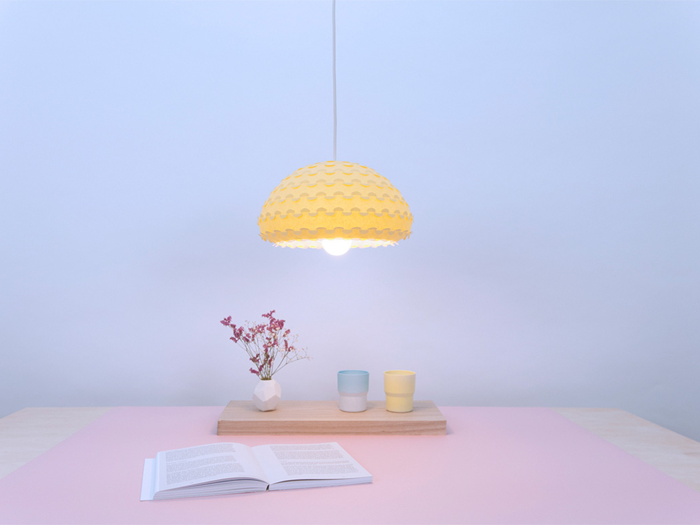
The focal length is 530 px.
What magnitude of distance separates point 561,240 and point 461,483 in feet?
4.45

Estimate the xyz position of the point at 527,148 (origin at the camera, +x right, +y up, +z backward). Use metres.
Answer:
(0.77, 0.49, -2.29)

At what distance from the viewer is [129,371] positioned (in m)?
2.20

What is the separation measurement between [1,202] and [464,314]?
201 centimetres

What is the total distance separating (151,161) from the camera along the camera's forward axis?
7.26 feet

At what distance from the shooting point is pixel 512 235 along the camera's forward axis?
228 cm

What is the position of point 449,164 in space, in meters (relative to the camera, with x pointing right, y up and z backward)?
(0.43, 0.42, -2.27)

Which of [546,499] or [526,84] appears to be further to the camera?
[526,84]

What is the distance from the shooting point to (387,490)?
1209 mm

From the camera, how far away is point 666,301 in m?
2.28

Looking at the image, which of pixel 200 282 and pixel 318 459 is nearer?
pixel 318 459

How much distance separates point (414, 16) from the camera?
7.52ft

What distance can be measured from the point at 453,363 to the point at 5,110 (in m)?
2.18

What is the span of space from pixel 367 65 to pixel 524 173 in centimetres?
82

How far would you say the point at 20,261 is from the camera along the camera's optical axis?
217cm

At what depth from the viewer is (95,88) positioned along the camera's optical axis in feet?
7.27

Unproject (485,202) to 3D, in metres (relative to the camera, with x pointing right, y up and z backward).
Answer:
(0.58, 0.26, -2.28)

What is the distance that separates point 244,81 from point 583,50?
1473 millimetres

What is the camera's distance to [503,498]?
3.83 feet

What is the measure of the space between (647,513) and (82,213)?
2.18 m

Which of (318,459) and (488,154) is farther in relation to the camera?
(488,154)
